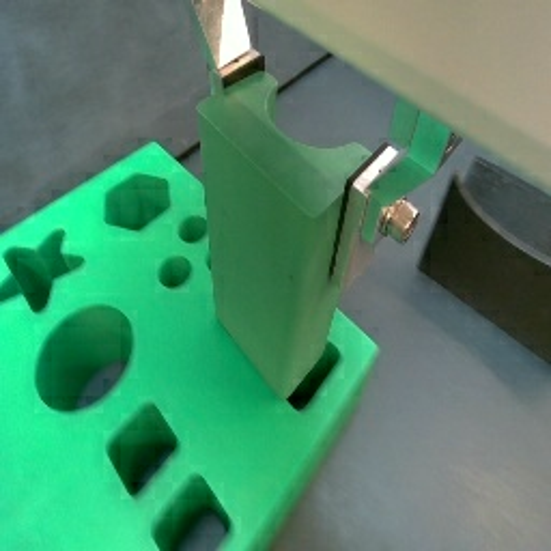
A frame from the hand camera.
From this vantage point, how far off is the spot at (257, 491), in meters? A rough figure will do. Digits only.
0.15
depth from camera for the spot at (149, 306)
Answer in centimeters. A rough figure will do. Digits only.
21
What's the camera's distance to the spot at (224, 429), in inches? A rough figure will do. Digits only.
7
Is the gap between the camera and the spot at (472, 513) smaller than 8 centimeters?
no
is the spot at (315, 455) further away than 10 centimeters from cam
yes
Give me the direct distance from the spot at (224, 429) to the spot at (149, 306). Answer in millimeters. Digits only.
77
